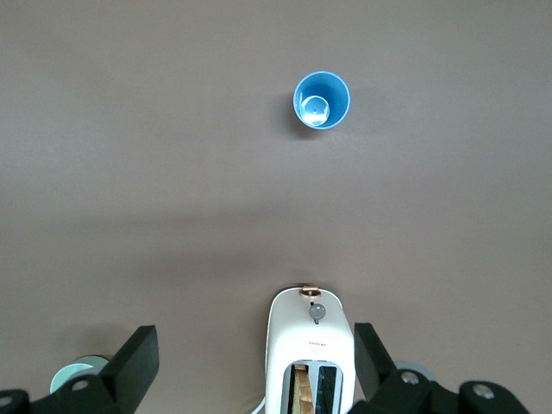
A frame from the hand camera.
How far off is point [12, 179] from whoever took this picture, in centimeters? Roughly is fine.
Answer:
62 centimetres
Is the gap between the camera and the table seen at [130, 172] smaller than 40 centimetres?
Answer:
No
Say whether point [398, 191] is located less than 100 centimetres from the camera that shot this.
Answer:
Yes
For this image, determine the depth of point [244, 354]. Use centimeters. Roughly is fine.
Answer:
66 centimetres
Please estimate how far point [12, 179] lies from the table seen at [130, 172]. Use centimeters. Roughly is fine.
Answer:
22 centimetres
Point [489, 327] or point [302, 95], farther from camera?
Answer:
Point [489, 327]
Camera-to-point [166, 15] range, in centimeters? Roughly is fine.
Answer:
57 centimetres
